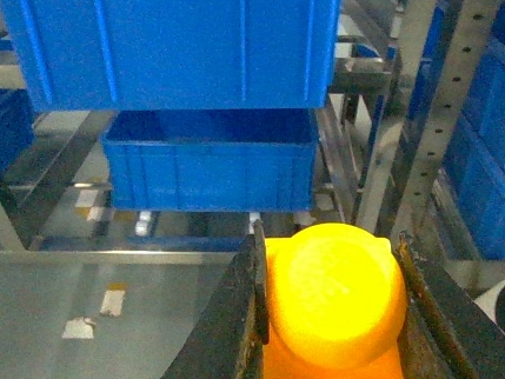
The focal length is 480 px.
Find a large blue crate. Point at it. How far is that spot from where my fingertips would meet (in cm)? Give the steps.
Where the fingertips would meet: pixel (326, 256), depth ≈ 10.0 cm
Large blue crate: pixel (138, 4), depth ≈ 45.0 cm
Ahead = object depth − fingertip depth = 45.0 − 10.0 = 35.0 cm
Right of the fingertips ≈ -14.7 cm
Down from the fingertips ≈ -16.0 cm
Distance = √(ahead² + right² + down²) = √(35.0² + (-14.7)² + (-16.0)²) = 41.2 cm
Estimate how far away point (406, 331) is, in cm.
8.5
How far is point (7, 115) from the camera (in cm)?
108.1
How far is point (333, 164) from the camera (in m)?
1.191
